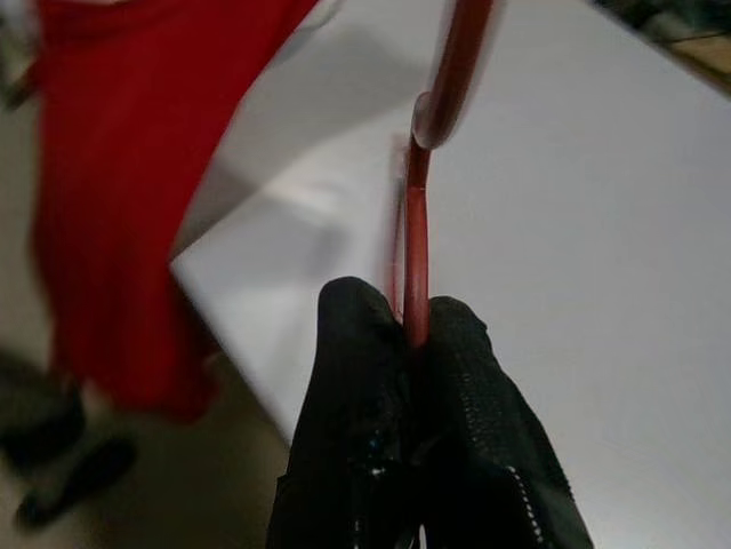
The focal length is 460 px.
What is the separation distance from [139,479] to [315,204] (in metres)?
0.753

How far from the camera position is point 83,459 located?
32.26 inches

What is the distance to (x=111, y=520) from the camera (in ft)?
2.612

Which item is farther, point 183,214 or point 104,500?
point 104,500

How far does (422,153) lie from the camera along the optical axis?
0.291ft

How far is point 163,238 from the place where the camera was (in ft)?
0.859

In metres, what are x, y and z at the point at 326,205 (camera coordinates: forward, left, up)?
(0.300, 0.025, 0.043)

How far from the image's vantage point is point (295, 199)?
0.971ft

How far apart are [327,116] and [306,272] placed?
0.144 metres

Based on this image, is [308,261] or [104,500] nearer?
[308,261]

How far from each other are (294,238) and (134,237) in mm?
90

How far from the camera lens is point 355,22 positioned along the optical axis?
0.443 meters

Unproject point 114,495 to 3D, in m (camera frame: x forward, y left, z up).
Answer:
(0.806, 0.433, -0.384)

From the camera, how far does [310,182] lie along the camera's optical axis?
308 millimetres

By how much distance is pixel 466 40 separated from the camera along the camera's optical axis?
5.9 centimetres

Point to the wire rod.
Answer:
(415, 252)

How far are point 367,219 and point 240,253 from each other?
0.278ft
